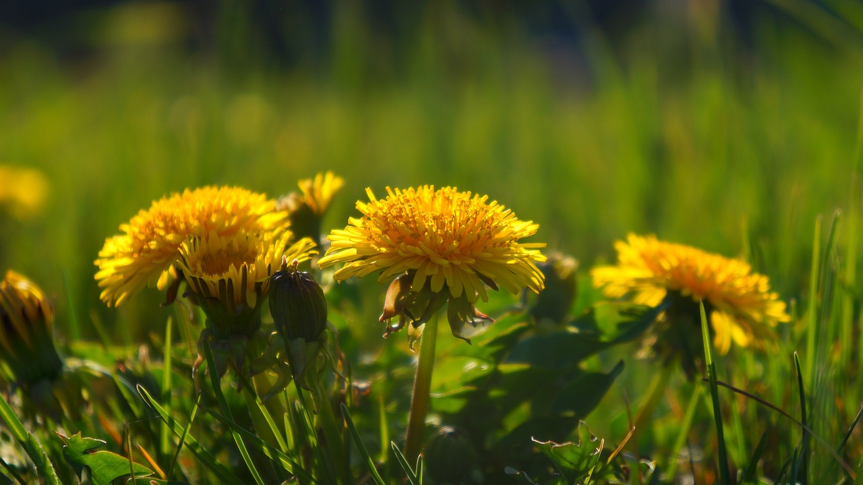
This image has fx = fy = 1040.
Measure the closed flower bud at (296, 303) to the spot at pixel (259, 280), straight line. ~10 mm
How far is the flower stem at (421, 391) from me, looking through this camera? 199 mm from the camera.
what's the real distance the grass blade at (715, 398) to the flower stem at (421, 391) It comes to 54 mm.
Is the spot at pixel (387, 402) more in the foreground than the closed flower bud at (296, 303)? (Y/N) N
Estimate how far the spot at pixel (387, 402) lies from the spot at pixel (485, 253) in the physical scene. Best guess: 62 mm.
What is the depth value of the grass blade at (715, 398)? The grass blade at (715, 398) sits about 183 mm away.
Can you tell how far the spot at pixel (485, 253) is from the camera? Somewhere near 184 mm.
